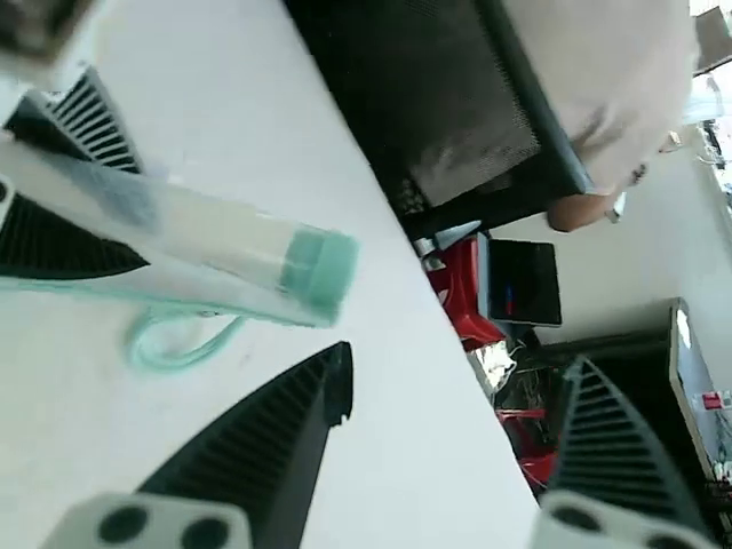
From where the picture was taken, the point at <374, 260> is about 56.0 cm away.
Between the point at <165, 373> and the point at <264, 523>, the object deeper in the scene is the point at <165, 373>.
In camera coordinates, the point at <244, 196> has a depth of 42.7 cm.
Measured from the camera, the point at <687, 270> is 220.7 cm away.
